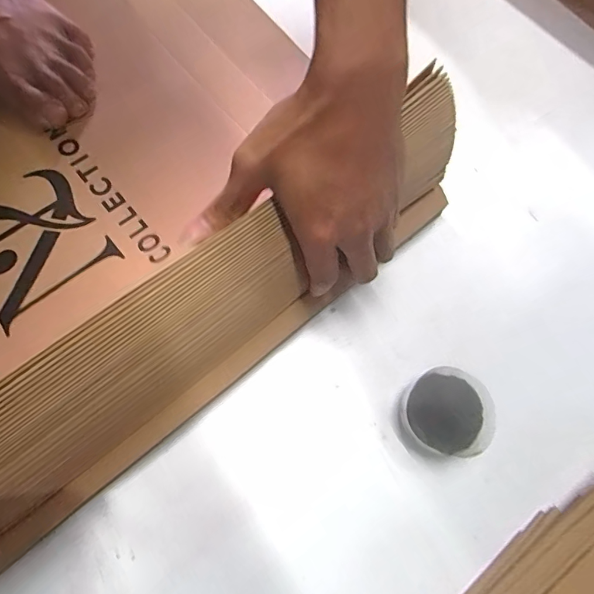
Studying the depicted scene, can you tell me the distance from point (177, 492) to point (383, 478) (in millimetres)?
153

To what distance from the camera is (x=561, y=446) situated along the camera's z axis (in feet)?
1.159

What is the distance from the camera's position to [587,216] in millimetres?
415

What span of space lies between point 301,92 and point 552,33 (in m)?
0.404

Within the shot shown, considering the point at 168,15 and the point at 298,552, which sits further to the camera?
the point at 168,15

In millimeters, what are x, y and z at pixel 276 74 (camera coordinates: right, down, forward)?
(-18, -200, 402)

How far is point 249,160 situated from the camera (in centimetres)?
25.2

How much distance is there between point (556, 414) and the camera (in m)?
0.361

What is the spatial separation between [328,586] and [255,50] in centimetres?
44.6

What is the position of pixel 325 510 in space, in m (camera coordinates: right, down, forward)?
(0.021, 0.157, 0.333)

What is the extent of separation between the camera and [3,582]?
0.989 feet

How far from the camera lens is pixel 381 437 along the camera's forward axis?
347 mm

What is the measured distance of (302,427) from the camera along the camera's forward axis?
352mm

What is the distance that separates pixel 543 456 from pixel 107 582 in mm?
329

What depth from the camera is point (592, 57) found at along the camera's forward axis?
473mm

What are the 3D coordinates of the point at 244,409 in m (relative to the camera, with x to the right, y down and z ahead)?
(-0.041, 0.089, 0.357)

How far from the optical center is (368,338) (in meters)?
0.372

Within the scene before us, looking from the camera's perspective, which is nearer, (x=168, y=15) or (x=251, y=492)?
(x=251, y=492)

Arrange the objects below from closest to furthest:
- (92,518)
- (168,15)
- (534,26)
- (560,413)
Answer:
1. (92,518)
2. (560,413)
3. (168,15)
4. (534,26)

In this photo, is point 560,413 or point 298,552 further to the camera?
point 560,413

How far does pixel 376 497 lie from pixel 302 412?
81 millimetres

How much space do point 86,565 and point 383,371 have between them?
25.3 cm

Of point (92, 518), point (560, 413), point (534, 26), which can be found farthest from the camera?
point (534, 26)
